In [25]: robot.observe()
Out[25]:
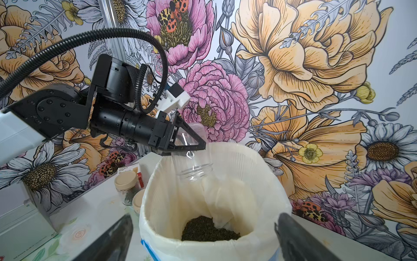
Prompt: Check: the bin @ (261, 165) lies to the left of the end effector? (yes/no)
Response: no

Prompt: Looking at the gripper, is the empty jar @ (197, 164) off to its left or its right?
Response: left

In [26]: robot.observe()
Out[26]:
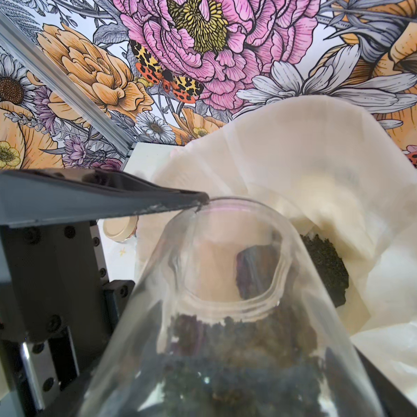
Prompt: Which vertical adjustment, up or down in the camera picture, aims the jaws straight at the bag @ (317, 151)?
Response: up

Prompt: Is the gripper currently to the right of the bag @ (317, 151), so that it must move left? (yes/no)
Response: no

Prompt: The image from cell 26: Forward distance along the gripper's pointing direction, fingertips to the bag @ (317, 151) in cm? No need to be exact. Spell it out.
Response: twenty-one centimetres

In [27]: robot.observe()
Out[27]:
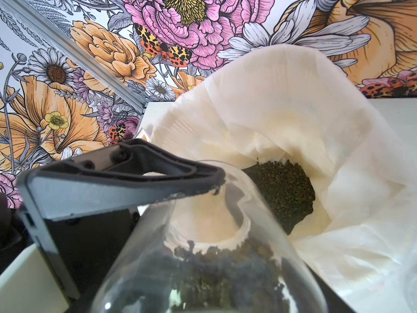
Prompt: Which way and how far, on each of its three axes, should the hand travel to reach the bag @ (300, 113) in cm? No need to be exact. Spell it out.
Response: fourteen centimetres to the right, three centimetres up and twenty-one centimetres forward

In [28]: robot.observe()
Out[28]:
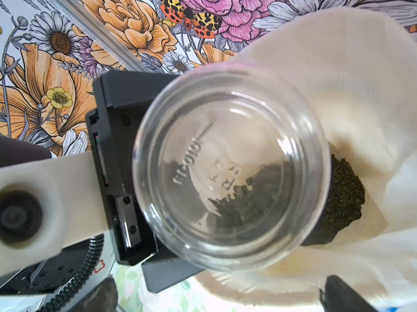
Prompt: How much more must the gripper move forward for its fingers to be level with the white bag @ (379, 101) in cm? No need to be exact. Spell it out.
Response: seventeen centimetres

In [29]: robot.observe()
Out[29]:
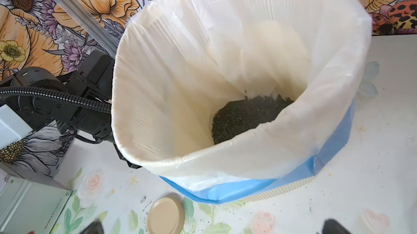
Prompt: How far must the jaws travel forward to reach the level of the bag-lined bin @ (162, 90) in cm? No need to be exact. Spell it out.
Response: twenty-five centimetres

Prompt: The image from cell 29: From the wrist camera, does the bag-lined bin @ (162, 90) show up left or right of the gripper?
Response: left

